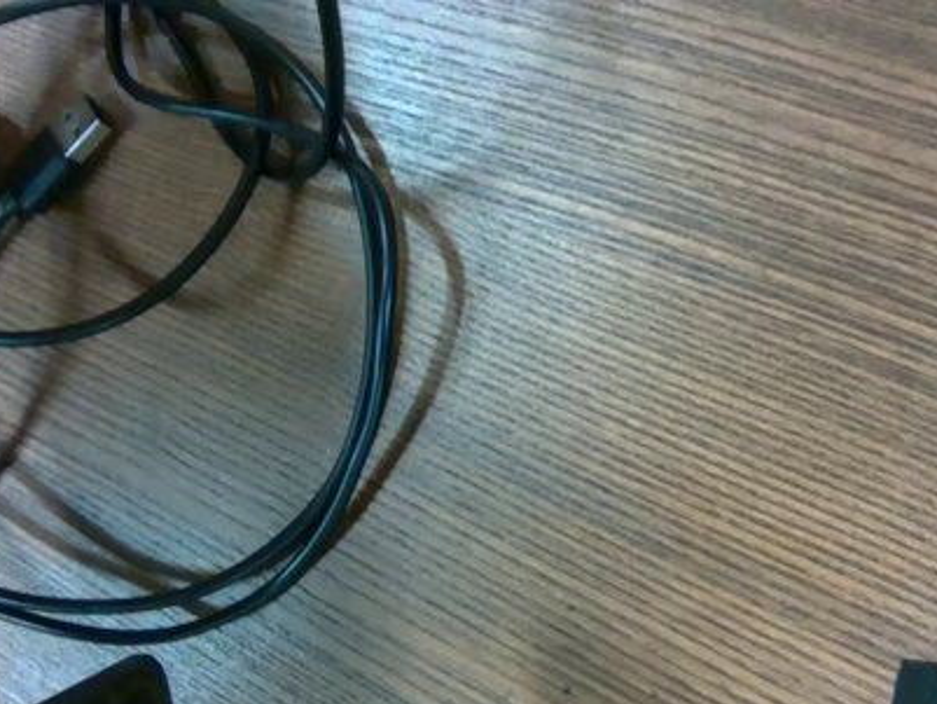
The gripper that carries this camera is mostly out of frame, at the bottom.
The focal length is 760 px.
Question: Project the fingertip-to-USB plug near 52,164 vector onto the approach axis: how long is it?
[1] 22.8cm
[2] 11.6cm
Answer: [2] 11.6cm

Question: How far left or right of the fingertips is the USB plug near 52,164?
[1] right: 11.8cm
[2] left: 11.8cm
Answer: [2] left: 11.8cm

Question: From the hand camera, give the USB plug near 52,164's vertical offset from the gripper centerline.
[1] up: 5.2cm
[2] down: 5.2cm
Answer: [1] up: 5.2cm

